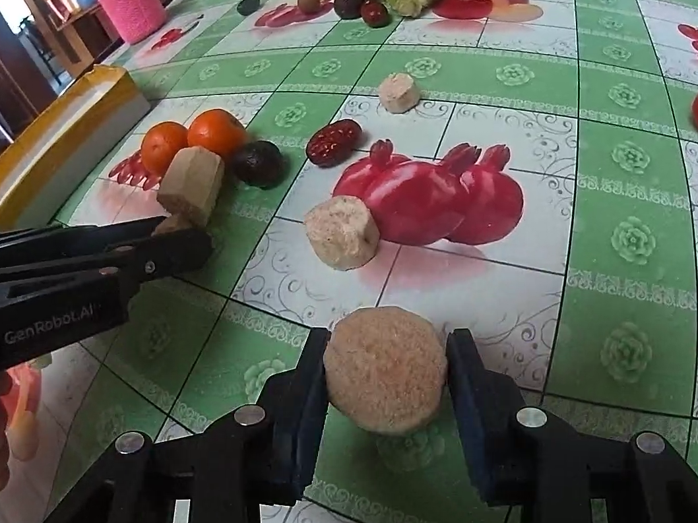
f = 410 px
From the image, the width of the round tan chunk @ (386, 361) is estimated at 3.1 cm.
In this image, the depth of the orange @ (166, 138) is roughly 21.0 cm.
